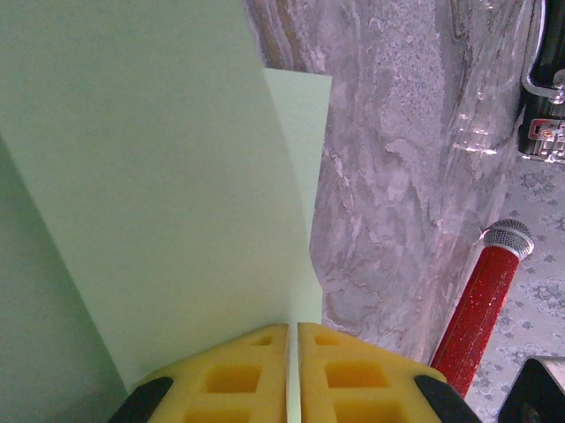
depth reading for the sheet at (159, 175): 0.058 meters.
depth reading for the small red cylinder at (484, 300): 0.368 meters.
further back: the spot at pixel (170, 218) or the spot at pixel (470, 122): The spot at pixel (470, 122).
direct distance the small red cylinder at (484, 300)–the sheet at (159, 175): 0.401 meters.
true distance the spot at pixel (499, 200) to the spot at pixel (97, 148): 0.517 meters.
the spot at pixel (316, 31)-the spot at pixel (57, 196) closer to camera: The spot at pixel (57, 196).
